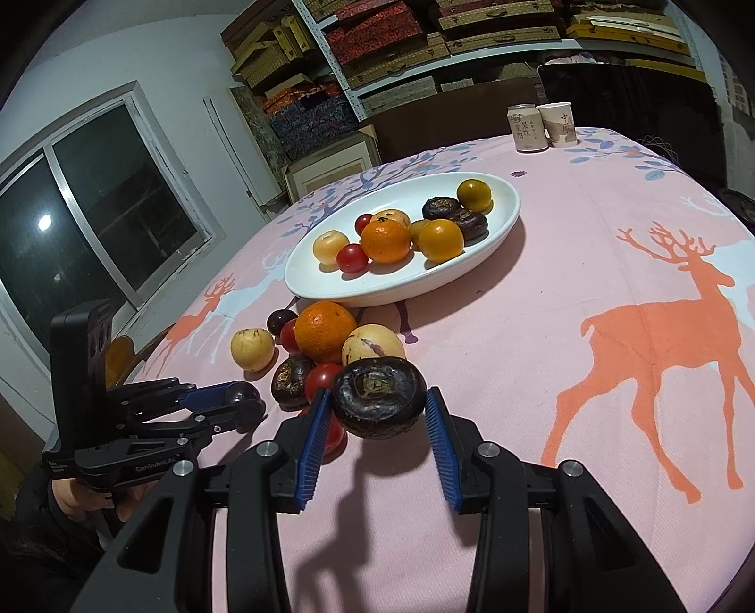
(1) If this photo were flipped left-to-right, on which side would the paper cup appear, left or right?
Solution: left
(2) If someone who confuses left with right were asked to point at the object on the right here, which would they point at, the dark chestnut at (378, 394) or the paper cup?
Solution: the dark chestnut
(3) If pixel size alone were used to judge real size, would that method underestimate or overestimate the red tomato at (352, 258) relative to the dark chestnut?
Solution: underestimate
